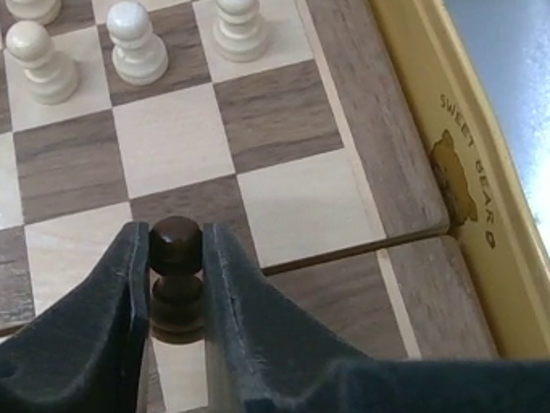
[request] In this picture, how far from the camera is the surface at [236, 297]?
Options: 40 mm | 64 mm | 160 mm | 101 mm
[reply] 101 mm
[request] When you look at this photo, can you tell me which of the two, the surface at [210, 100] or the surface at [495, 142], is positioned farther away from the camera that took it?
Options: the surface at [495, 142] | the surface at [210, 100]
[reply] the surface at [210, 100]
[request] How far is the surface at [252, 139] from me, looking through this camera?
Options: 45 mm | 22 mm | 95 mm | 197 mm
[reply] 197 mm
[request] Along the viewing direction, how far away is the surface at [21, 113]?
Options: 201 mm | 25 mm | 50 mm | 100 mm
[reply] 201 mm
